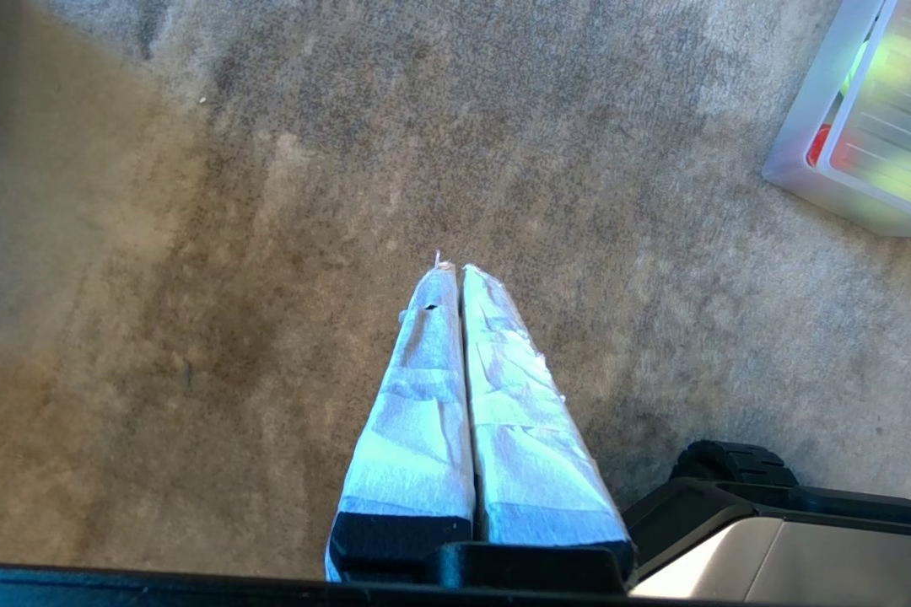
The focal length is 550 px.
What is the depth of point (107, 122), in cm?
56.3
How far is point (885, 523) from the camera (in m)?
0.344
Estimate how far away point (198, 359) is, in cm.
57.0
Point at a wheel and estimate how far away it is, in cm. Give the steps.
Location: (714, 460)
Edge pixels: (678, 458), (785, 466)
Size in pixels = √((785 − 678)² + (466 − 458)²) = 107 px
Actual size ≈ 10.5 cm
Depth = focal length × actual size ÷ size in pixels = 550 × 10.5 ÷ 107 = 54.0 cm
